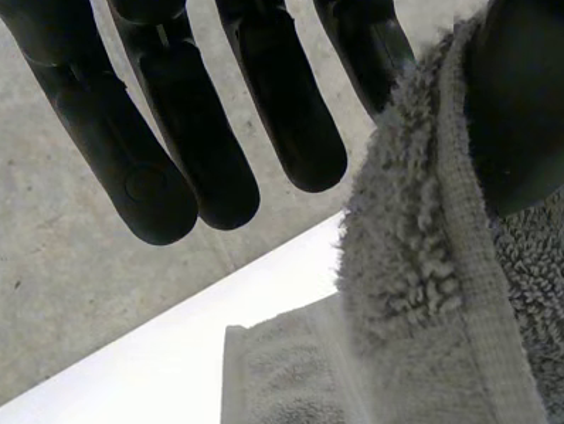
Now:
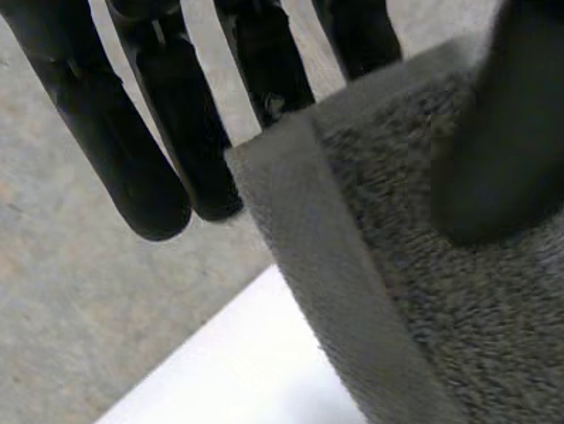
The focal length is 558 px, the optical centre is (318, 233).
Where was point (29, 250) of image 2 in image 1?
out of view
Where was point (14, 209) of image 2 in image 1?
out of view
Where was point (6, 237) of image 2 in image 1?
out of view
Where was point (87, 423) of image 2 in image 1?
out of view
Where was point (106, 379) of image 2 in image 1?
out of view
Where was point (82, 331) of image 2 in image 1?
out of view
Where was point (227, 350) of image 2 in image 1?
[57, 403]
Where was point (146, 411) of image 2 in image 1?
out of view
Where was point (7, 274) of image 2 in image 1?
out of view
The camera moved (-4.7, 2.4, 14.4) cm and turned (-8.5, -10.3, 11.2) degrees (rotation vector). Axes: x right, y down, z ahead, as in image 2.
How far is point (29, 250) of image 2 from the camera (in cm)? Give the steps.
In image 1: out of view, so can't triangulate
Depth by eye ~ 43.1 cm
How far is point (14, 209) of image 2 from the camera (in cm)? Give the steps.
In image 1: out of view, so can't triangulate
Depth by eye ~ 42.6 cm
